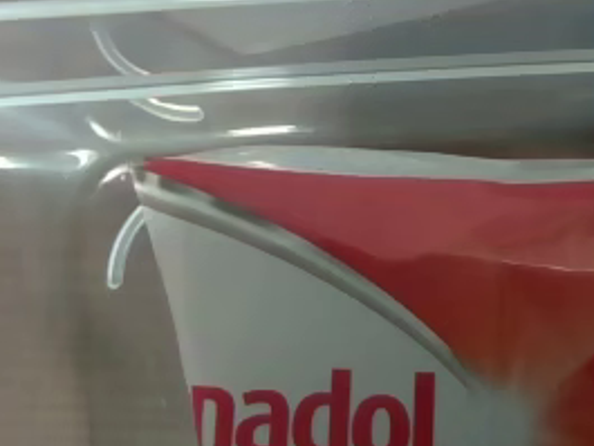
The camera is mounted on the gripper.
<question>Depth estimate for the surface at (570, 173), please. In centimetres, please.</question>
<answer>Roughly 7 centimetres</answer>
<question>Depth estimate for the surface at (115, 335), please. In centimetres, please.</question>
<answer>Roughly 17 centimetres</answer>
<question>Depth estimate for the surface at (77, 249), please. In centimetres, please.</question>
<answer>Roughly 17 centimetres</answer>
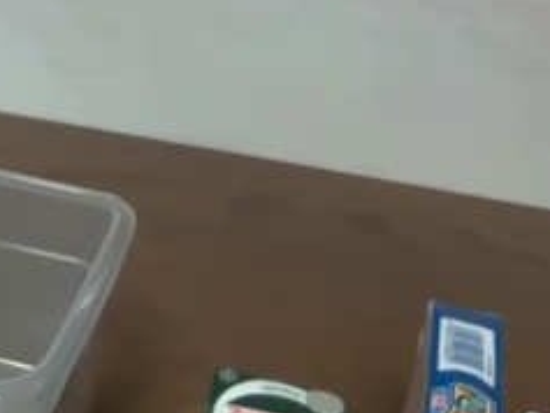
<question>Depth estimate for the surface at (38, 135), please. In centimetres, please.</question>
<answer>Roughly 57 centimetres</answer>
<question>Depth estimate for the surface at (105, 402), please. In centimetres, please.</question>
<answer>Roughly 34 centimetres</answer>
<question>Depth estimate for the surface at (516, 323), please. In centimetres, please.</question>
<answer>Roughly 48 centimetres</answer>
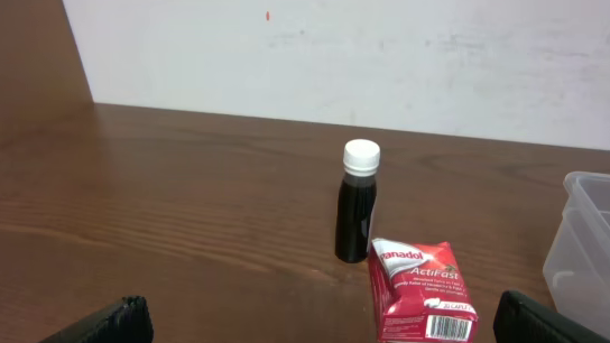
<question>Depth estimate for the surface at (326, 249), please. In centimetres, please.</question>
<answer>Roughly 36 centimetres</answer>
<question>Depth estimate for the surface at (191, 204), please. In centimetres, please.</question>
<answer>Roughly 43 centimetres</answer>
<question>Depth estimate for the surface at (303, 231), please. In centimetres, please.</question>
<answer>Roughly 38 centimetres</answer>
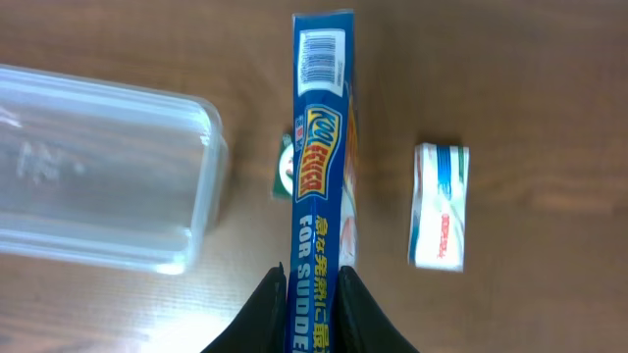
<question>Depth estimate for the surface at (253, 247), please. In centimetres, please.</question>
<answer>Roughly 34 centimetres</answer>
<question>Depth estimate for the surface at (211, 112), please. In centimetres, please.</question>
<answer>Roughly 34 centimetres</answer>
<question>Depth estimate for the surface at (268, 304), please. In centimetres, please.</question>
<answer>Roughly 7 centimetres</answer>
